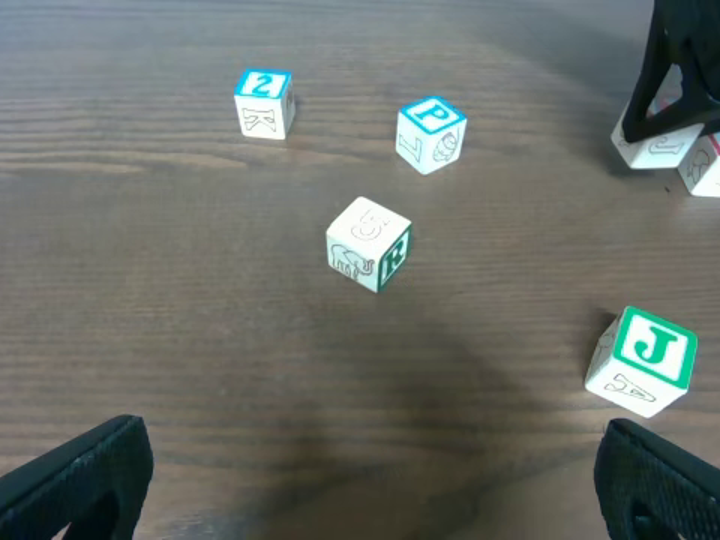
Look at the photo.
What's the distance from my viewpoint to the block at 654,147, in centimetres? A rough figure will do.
26

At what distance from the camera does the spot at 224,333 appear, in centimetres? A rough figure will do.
23

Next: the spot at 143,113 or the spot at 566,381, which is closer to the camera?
spot at 566,381

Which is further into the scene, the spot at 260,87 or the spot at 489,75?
spot at 489,75

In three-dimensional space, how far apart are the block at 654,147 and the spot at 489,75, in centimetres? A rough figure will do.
14

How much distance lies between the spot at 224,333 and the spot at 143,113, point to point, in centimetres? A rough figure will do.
19

